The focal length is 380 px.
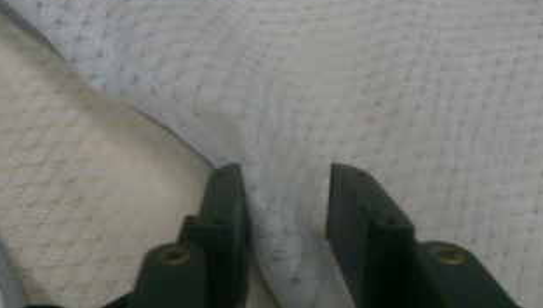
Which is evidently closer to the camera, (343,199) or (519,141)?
(343,199)

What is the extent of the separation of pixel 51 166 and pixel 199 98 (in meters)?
0.058

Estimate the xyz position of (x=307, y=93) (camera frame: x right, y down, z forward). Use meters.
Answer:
(0.014, -0.024, 0.151)

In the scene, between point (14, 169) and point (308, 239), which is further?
point (14, 169)

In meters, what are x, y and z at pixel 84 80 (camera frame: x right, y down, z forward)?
(-0.062, -0.024, 0.122)

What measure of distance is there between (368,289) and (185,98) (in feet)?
0.232

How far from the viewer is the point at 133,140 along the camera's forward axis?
12.1 centimetres

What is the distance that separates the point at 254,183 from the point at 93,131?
0.189 ft

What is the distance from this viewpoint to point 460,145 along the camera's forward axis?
14.3 centimetres

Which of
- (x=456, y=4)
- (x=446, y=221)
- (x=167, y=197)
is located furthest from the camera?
(x=456, y=4)

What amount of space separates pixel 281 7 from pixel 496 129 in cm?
9.7

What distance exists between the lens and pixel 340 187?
0.307 feet

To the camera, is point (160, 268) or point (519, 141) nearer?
point (160, 268)

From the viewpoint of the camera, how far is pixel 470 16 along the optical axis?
6.53 inches

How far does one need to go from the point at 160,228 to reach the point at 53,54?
0.079m

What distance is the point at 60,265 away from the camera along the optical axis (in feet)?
0.362

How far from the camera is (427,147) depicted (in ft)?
0.468

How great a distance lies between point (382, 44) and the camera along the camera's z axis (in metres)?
0.155

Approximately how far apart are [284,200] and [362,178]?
2.1 centimetres

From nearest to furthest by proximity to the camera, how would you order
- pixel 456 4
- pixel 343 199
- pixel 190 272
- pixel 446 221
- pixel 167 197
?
pixel 190 272 < pixel 343 199 < pixel 167 197 < pixel 446 221 < pixel 456 4

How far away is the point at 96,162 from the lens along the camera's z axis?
0.406 feet

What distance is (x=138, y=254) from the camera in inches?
4.56

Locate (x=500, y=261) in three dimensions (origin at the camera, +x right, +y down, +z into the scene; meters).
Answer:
(0.079, 0.037, 0.132)
